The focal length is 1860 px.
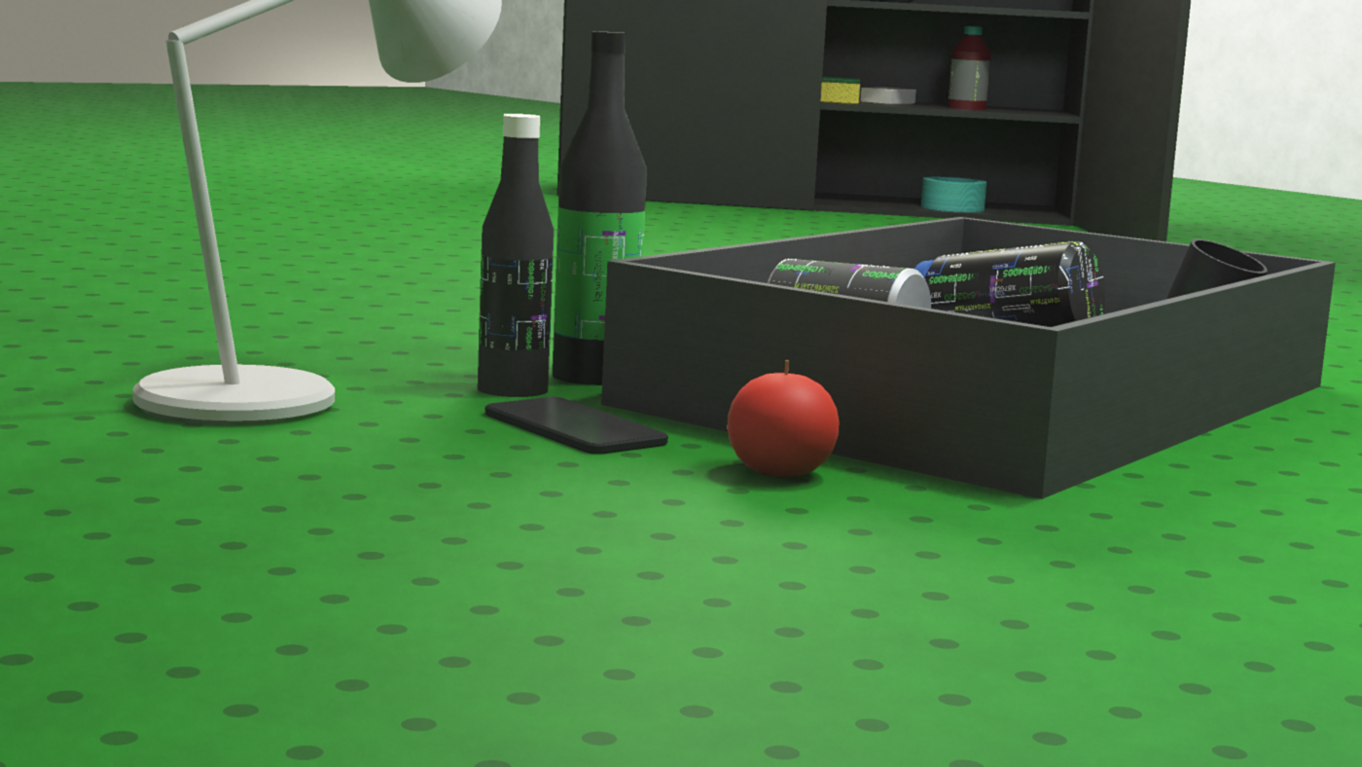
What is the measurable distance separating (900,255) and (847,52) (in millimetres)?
1475

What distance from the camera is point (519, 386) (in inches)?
60.92

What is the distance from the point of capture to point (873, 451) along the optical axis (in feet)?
4.540

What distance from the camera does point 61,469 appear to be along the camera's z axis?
49.22 inches

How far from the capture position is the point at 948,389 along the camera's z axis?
1.339 metres

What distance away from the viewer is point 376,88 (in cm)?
627.5

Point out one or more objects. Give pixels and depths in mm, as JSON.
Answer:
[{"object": "bottle", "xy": [595, 214], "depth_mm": 1584}, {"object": "phone", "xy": [576, 425], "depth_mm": 1419}]

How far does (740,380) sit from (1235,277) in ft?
1.750

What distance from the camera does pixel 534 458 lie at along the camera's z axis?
134.5 centimetres

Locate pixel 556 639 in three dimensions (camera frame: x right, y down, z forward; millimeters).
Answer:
(-65, 134, 968)

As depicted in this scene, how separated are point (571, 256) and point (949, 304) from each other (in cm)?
32.6

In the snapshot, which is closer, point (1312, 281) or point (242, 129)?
point (1312, 281)

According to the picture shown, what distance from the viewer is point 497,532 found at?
45.48 inches

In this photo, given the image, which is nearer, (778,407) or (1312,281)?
(778,407)

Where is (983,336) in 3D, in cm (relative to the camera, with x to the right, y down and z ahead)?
(21.4, -3.3, 131.6)

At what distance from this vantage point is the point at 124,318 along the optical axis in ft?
5.946

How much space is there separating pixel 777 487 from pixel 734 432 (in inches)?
1.95
